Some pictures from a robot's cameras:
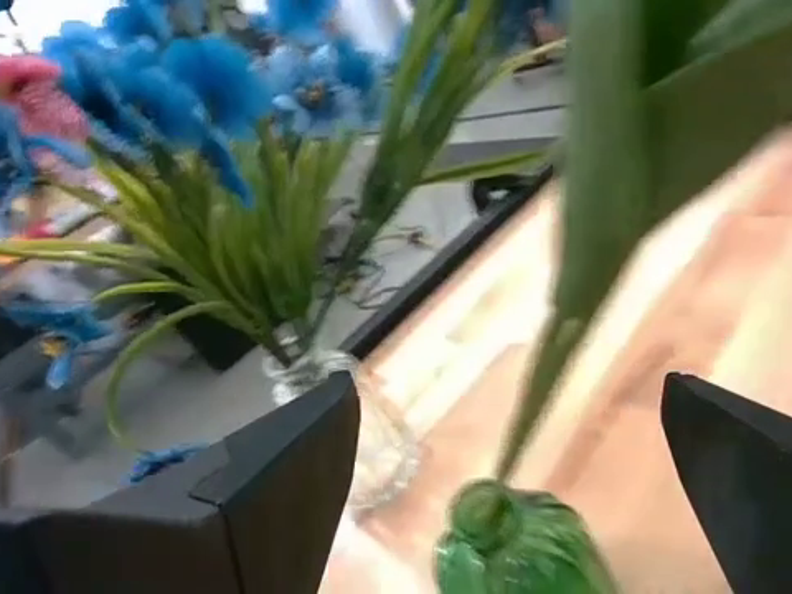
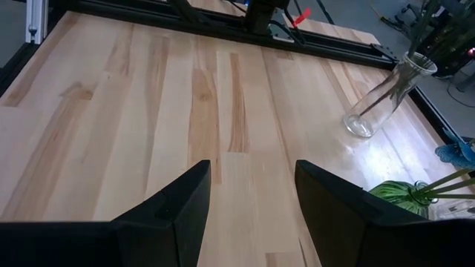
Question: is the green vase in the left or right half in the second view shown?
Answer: right

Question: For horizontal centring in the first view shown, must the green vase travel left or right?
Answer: left

